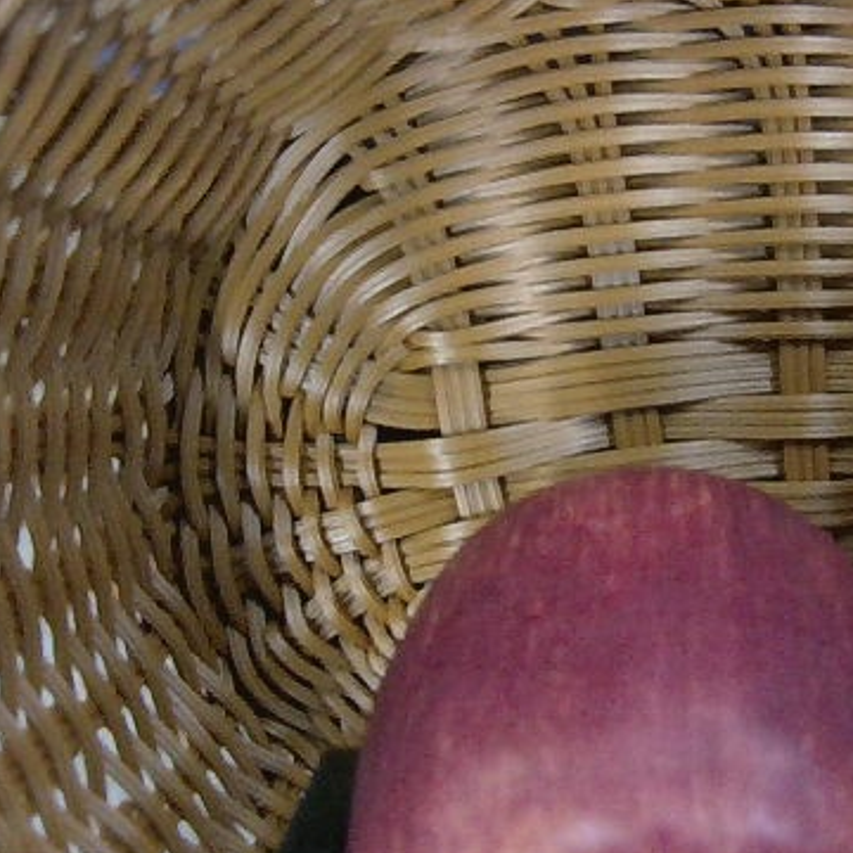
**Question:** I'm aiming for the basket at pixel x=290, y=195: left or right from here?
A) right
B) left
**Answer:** B

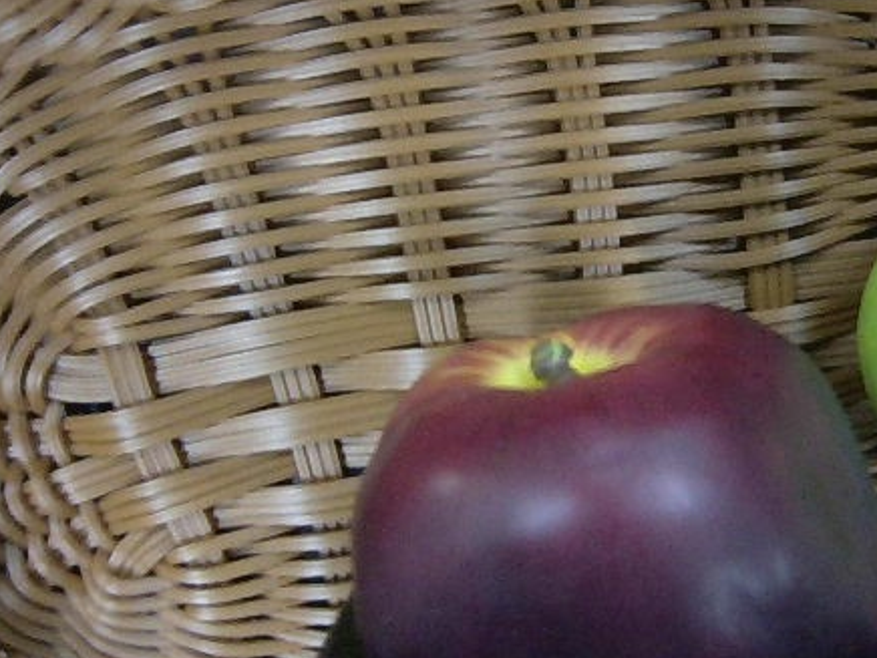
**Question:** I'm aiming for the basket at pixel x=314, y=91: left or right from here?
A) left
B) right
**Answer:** A

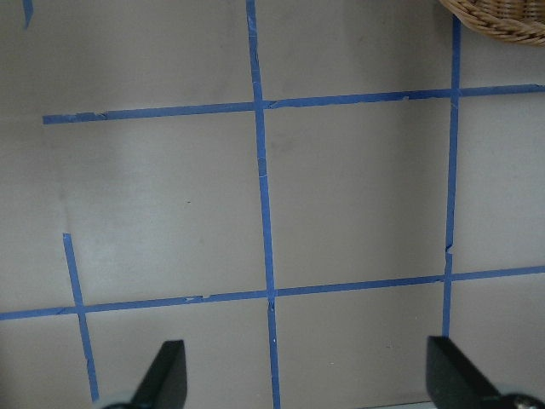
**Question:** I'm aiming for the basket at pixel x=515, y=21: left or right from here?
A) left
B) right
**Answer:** B

